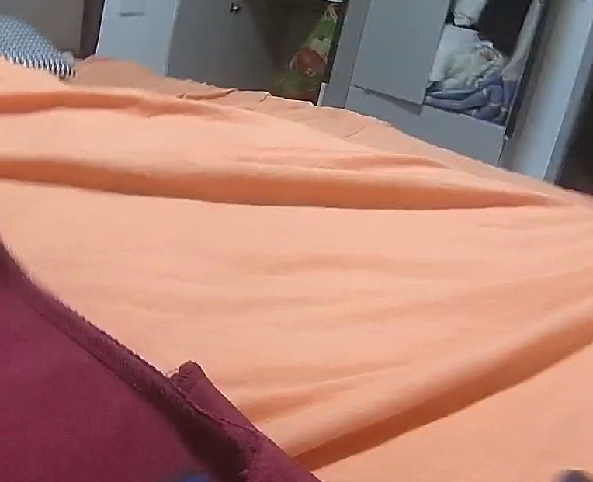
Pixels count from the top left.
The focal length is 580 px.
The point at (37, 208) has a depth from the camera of 41.0 cm.
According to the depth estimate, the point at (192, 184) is 48.5 cm from the camera.
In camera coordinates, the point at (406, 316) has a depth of 35.0 cm.
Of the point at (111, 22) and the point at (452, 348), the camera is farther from the point at (111, 22).
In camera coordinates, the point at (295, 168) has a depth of 54.2 cm.
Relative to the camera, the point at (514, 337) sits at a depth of 32.6 cm.
